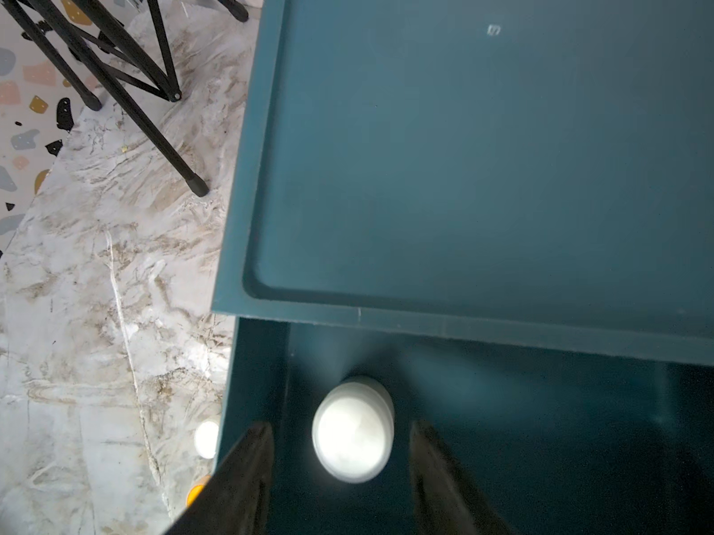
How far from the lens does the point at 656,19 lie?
100 millimetres

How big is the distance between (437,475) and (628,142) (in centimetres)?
10.5

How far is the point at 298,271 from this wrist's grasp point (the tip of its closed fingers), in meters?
0.052

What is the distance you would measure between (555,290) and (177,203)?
0.420 m

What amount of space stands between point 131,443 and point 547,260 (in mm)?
433

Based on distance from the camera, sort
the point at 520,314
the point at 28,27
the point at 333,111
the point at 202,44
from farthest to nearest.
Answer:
the point at 202,44
the point at 28,27
the point at 333,111
the point at 520,314

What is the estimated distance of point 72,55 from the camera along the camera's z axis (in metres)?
0.435

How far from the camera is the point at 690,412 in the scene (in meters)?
0.132

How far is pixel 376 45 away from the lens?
114mm

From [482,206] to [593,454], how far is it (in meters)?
0.121

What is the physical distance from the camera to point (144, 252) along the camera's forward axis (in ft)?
1.221

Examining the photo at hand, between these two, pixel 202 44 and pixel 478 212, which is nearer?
pixel 478 212

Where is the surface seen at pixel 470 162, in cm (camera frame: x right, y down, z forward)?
(3.7, -3.3, 10.1)

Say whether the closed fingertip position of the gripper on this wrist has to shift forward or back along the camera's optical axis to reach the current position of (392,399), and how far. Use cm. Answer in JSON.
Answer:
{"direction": "forward", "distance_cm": 5.5}

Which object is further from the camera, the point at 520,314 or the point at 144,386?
the point at 144,386

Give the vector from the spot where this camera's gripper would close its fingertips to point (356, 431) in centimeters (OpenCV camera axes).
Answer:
(0.4, 1.2, 2.7)

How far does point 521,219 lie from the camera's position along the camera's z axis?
0.096m

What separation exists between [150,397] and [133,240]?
0.187m

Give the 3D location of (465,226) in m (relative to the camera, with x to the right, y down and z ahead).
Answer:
(0.034, -0.012, 0.097)

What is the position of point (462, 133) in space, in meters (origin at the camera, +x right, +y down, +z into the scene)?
(0.035, -0.042, 0.103)

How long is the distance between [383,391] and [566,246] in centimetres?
9.1

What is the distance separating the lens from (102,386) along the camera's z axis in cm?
34.5

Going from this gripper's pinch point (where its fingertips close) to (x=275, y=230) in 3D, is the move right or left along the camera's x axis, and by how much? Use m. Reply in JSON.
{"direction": "left", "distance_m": 0.025}

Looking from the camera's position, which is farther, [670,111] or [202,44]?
[202,44]

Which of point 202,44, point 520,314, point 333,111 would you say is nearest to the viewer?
point 520,314

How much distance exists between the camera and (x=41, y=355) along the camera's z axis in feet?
1.198

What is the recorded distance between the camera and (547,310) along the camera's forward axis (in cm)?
8.9
